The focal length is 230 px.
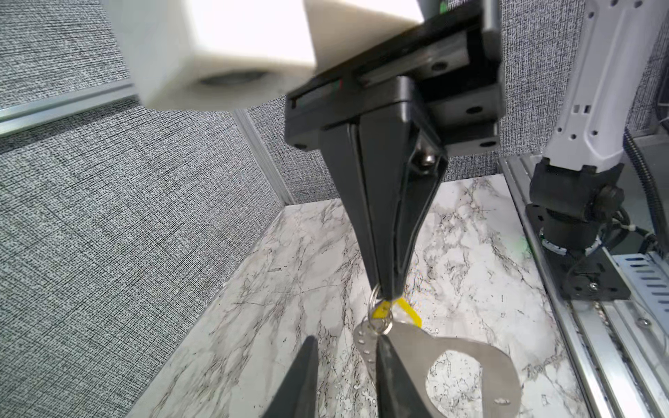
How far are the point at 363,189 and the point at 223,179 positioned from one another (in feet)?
2.420

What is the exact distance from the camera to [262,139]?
0.828 meters

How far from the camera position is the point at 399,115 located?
8.9 cm

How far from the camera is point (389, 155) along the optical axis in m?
0.093

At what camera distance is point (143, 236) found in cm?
53.4

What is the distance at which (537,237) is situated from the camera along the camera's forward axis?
408mm

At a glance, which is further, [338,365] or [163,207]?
[163,207]

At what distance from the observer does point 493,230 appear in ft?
1.523

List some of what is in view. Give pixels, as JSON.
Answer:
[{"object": "small ring", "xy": [373, 296]}, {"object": "yellow key", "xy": [409, 312]}]

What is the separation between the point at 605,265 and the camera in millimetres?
332

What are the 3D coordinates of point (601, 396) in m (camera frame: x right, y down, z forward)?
(0.277, 0.182, 0.249)

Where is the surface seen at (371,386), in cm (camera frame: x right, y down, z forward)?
(3.9, 22.9, 33.5)

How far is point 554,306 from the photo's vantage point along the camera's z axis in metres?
0.332

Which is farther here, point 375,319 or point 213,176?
point 213,176

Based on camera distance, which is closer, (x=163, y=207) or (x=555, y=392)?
(x=555, y=392)

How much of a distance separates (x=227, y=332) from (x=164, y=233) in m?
0.278

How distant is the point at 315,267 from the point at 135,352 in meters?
0.416

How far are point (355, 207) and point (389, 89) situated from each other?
0.047 metres
